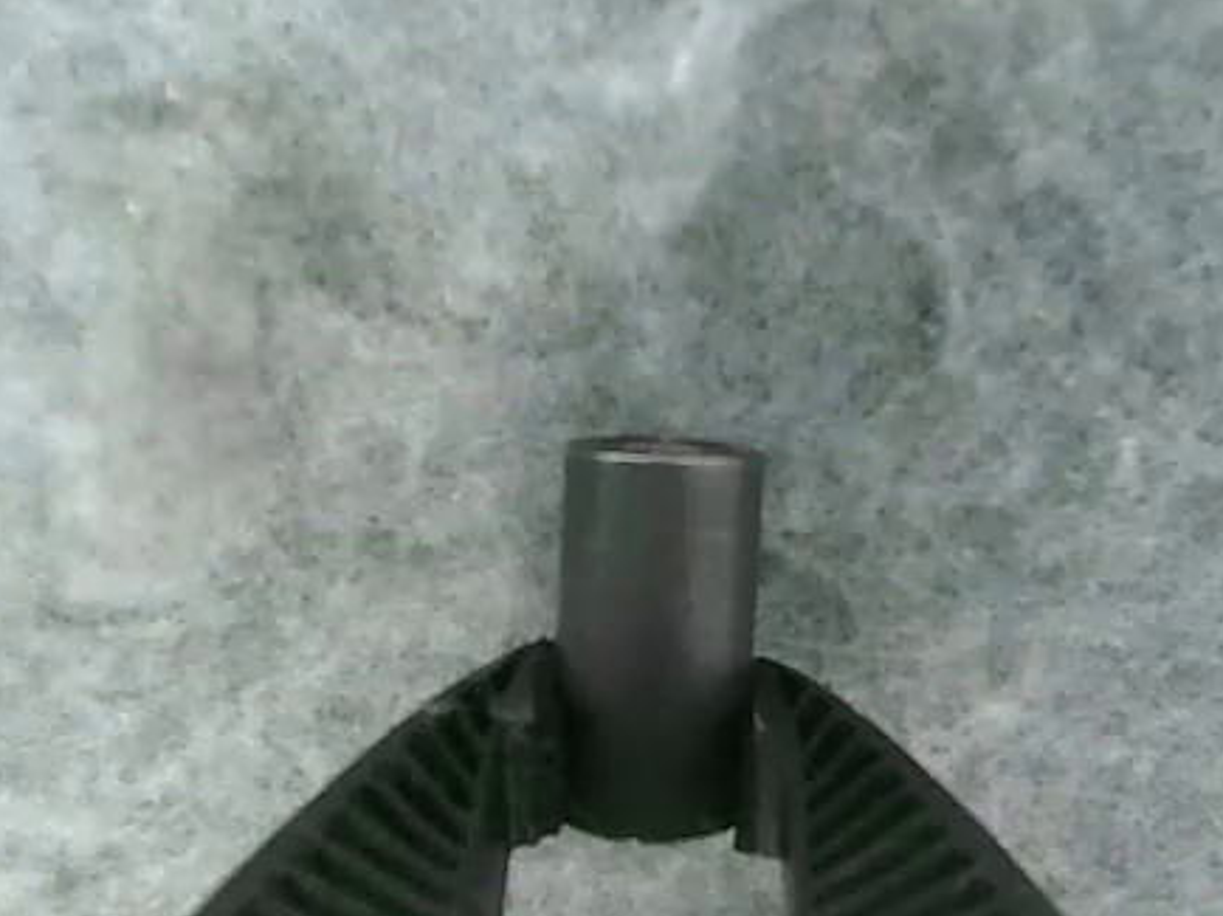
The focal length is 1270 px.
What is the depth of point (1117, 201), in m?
0.12
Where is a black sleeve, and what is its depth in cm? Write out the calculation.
Pixel: (655, 576)
Edges: (641, 838), (667, 439)
Span in the image = √((667 − 641)² + (838 − 439)²) = 400 px
True span ≈ 3.7 cm
Distance from the camera = focal length × true span ÷ span in the image = 1270 × 3.7 ÷ 400 = 11.7 cm
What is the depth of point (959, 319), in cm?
12.7
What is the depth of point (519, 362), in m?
0.13
